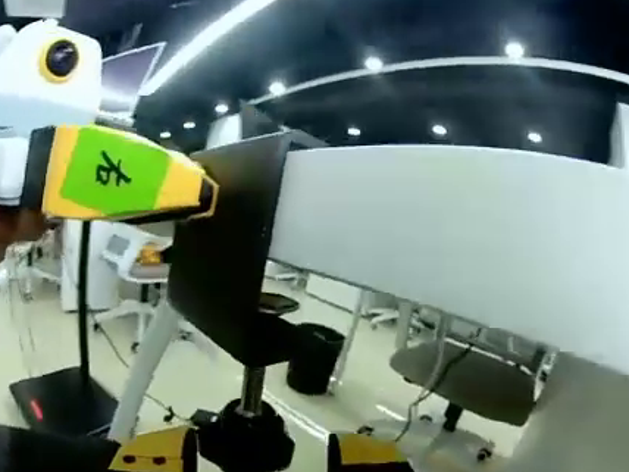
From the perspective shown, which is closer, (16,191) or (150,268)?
(16,191)

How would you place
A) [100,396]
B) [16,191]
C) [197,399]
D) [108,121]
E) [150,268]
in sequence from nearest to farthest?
[16,191]
[108,121]
[100,396]
[197,399]
[150,268]

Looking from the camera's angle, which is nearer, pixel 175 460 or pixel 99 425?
pixel 175 460

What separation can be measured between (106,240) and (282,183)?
1907 millimetres

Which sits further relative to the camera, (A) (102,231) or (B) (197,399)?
(A) (102,231)

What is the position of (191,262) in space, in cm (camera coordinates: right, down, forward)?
(-3.6, 0.7, 8.6)

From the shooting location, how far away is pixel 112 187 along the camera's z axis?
0.206ft

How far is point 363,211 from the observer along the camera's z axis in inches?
2.10

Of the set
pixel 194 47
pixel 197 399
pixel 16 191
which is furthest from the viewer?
pixel 194 47

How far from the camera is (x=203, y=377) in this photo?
125.7 centimetres

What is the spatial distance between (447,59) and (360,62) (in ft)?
3.356

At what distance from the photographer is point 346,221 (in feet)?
0.180

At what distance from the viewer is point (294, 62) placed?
350.0 centimetres

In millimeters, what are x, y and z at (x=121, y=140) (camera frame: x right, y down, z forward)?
(-45, -25, 62)

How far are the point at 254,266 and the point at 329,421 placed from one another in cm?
129.4

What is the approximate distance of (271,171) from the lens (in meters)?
0.066

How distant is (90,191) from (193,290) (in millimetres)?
41

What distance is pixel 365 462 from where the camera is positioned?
7.3cm

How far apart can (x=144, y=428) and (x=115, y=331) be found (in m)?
0.860

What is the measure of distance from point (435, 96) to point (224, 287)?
415.6 cm

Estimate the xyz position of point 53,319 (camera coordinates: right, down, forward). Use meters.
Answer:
(-1.621, 0.471, 1.382)

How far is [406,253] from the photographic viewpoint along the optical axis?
4.8 cm

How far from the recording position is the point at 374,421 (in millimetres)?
1162
